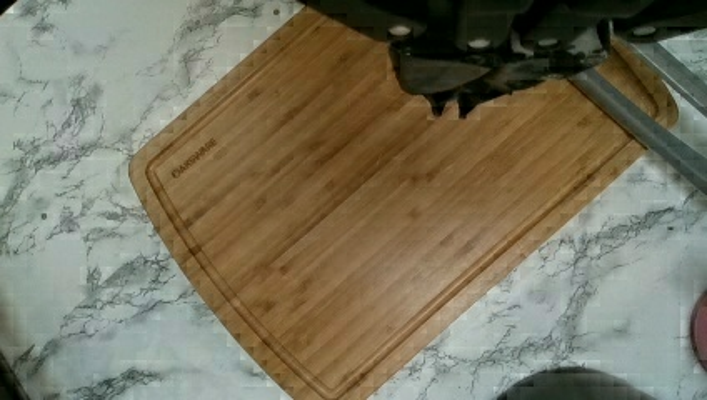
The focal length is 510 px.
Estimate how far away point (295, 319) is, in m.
0.438
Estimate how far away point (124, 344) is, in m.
0.460
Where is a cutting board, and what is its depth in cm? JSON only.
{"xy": [376, 225], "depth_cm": 44.0}
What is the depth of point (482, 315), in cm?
44.0
